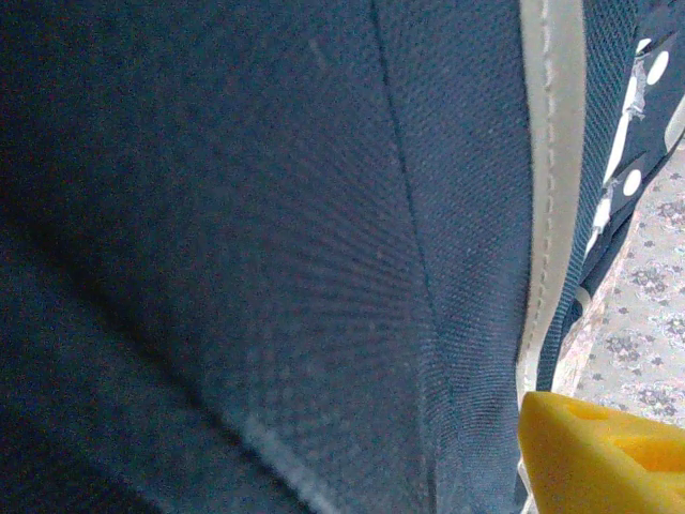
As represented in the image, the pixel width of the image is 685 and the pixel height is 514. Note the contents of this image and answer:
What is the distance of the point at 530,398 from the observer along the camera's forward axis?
0.09 meters

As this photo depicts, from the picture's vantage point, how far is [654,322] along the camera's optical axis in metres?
0.63

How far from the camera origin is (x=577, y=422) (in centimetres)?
7.4

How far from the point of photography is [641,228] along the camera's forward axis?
0.67m

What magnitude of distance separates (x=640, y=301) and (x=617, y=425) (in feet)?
2.31

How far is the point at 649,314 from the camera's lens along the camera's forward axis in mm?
636

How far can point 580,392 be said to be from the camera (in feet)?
2.17

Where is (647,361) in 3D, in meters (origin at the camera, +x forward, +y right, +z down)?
(0.625, 0.450, 0.156)

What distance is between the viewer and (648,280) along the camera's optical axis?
2.117ft

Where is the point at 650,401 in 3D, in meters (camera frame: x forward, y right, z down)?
(0.614, 0.447, 0.212)

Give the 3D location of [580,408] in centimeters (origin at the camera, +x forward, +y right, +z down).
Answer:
(7.9, 4.4, 2.9)

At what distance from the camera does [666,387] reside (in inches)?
23.87

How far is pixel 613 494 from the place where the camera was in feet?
0.20
